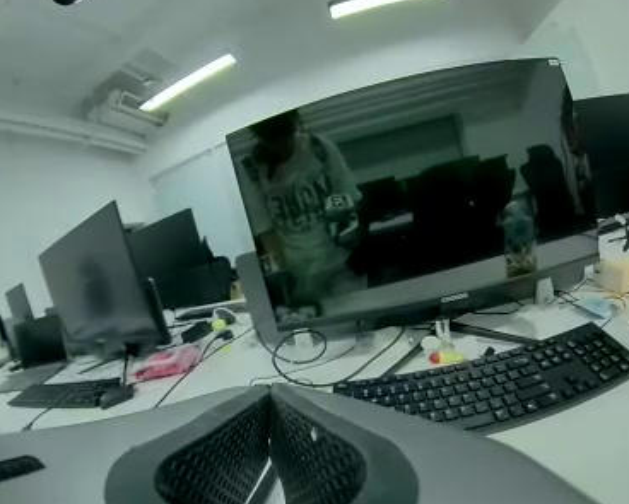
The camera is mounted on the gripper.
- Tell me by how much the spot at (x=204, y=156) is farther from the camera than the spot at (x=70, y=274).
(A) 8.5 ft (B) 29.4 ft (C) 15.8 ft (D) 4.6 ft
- (A)
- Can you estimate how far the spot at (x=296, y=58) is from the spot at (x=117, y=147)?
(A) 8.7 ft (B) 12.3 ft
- (A)
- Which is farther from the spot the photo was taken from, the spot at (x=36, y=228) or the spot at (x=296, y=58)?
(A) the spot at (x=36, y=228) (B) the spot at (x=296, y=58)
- (B)
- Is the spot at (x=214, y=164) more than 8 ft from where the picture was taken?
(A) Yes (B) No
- (A)
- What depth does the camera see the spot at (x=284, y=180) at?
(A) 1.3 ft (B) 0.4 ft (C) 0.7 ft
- (A)
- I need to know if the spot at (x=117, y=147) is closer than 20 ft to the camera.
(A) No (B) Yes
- (B)
